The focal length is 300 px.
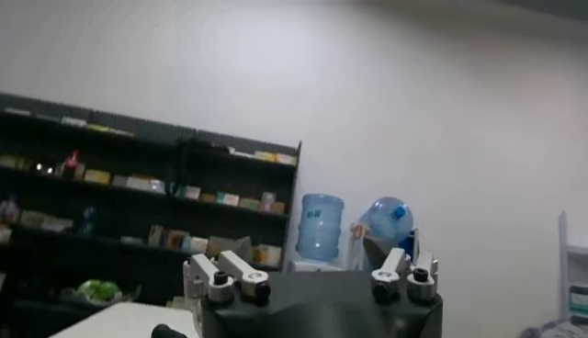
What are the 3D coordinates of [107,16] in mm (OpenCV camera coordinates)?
(-1449, -1186, 2290)

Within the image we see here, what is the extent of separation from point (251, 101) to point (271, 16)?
0.755 m

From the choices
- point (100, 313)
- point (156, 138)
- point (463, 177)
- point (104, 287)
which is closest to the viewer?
point (100, 313)

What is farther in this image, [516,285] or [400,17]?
[400,17]

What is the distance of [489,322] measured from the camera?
2154 mm

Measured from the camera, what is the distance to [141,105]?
218.5cm

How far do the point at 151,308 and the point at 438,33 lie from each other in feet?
9.452

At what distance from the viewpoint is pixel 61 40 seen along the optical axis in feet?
7.254

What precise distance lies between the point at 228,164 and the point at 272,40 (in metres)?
1.088

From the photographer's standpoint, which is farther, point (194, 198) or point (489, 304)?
point (489, 304)

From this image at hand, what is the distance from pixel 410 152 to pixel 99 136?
2182mm

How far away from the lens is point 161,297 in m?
1.881

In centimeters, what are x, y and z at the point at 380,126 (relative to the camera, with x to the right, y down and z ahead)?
(65.7, -35.6, 236.0)

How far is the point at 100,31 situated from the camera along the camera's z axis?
226.0cm

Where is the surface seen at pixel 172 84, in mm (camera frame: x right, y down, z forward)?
(-930, -655, 2242)

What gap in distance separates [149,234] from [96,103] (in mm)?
1041

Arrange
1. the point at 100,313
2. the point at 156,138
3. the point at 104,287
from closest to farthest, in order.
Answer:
the point at 100,313, the point at 104,287, the point at 156,138

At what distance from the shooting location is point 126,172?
2.032m

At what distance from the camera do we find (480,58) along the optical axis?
8.477 ft

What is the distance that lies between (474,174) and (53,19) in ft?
11.258

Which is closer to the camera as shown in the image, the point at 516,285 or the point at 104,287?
the point at 104,287

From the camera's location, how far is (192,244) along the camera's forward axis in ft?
6.277

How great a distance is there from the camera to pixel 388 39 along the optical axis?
251.5 cm
